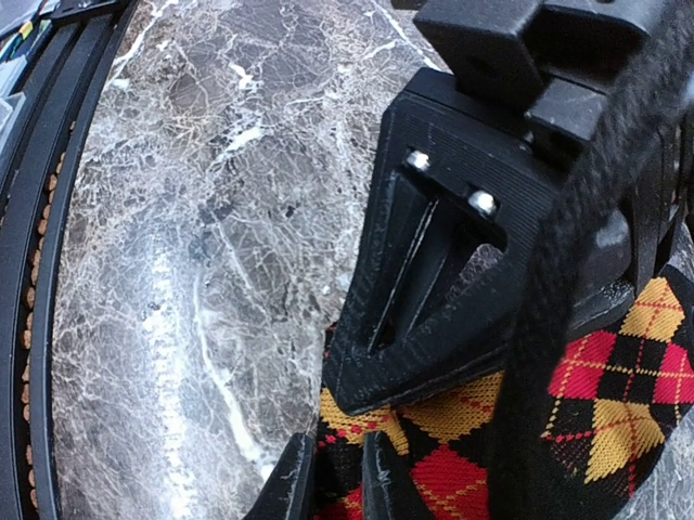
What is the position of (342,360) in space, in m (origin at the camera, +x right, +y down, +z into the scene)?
(0.001, 0.026, 0.096)

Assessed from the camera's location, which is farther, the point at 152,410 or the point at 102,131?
the point at 102,131

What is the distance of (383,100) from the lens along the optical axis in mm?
179

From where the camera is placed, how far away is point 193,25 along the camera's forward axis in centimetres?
20.1

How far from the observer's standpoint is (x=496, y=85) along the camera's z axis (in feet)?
0.20

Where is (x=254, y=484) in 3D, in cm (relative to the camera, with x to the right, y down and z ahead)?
(-2.5, 6.9, 9.8)

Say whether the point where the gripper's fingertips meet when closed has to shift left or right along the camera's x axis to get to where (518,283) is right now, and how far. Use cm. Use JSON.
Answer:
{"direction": "right", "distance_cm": 3.0}

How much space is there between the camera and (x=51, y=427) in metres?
0.09

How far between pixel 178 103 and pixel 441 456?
190mm

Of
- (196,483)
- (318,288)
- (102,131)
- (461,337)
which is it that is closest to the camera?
(461,337)

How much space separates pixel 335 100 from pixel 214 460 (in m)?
0.17

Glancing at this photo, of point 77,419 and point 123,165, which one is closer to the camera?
point 77,419

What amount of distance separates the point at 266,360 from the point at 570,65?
0.11m

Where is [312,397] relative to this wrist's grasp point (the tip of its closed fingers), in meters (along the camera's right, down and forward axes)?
(-0.008, -0.009, 0.019)

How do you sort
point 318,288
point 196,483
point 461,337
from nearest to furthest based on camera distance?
point 461,337 → point 196,483 → point 318,288

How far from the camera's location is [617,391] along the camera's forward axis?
0.11m

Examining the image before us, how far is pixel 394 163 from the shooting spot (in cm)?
8.6

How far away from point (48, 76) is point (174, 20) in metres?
0.10

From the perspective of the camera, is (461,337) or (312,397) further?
(312,397)

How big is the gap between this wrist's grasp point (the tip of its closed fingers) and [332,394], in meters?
0.02

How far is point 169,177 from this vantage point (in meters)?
0.14

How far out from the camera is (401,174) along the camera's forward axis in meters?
0.09

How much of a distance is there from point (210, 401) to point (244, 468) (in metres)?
0.02

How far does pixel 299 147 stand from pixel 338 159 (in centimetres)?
1.8

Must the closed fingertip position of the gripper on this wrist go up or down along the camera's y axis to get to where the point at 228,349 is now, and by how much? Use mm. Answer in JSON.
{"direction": "up", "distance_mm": 23}

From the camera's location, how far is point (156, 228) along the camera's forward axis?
13.3 centimetres

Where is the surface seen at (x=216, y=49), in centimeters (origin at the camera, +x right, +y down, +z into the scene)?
(-7.2, -12.6, 18.8)
